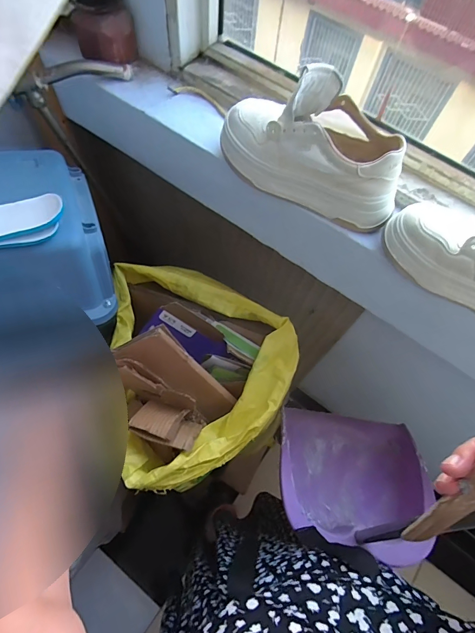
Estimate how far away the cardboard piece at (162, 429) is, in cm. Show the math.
Edges: (133, 415), (198, 435)
True span parallel to the image plane ≈ 11.0 cm
Apparent span = √((198 − 133)² + (435 − 415)²) = 68 px
Focal length ≈ 360 px
Depth = focal length × true span / apparent span = 360 × 11.0 / 68 = 58.2 cm
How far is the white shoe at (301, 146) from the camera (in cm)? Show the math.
Edges: (249, 98), (377, 228)
True span parallel to the image plane ≈ 23.0 cm
Apparent span = √((377 − 249)² + (228 − 98)²) = 182 px
Depth = focal length × true span / apparent span = 360 × 23.0 / 182 = 45.5 cm
